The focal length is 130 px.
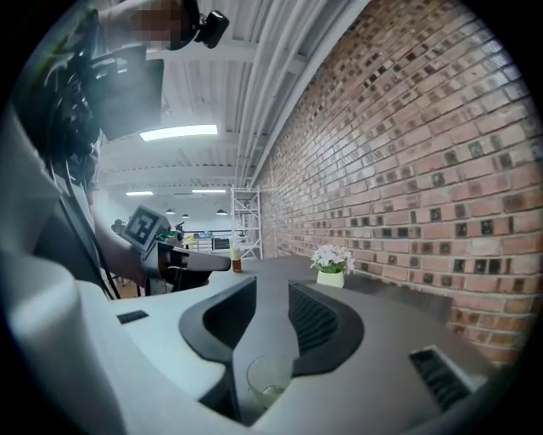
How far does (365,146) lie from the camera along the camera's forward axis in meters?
0.529

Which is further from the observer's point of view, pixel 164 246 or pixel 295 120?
pixel 295 120

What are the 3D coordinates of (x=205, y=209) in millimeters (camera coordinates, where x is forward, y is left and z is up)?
(4425, 2466, 155)

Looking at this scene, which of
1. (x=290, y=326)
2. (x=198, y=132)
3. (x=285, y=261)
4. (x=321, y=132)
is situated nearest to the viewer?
(x=290, y=326)

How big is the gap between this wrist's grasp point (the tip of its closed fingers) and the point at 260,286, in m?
0.582

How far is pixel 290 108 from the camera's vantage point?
1.253 metres

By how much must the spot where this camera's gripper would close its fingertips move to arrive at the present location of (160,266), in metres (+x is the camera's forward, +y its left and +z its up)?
(0.051, 0.172, -0.032)

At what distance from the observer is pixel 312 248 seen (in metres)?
1.018

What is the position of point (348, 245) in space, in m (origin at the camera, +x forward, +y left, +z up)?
(0.673, -0.445, -0.190)

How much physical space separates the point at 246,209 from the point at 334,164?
2.274 m

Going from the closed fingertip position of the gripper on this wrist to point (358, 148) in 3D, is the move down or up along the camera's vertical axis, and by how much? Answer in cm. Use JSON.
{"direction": "up", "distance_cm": 40.7}

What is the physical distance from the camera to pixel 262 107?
133.7 centimetres

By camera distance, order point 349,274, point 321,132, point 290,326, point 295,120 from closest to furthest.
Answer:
1. point 290,326
2. point 349,274
3. point 321,132
4. point 295,120

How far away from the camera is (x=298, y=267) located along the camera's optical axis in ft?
2.791

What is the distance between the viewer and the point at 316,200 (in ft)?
3.153

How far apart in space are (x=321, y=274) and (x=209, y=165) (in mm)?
4058

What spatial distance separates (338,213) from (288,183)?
80.8 cm

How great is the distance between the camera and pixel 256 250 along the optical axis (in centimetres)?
298.2

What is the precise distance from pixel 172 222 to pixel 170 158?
242.4cm

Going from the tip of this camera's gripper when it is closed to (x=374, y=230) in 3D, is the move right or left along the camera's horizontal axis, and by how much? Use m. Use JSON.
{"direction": "right", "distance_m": 0.500}

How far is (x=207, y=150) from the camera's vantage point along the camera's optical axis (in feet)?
9.076

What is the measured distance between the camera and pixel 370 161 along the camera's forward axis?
0.515 m

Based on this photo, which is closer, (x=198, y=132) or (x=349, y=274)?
(x=349, y=274)

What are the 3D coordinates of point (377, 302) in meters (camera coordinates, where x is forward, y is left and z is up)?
(0.325, -0.379, -0.318)

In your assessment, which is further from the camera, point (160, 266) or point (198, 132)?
point (198, 132)

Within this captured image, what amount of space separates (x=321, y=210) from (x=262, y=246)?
202.7 cm

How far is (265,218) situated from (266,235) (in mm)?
322
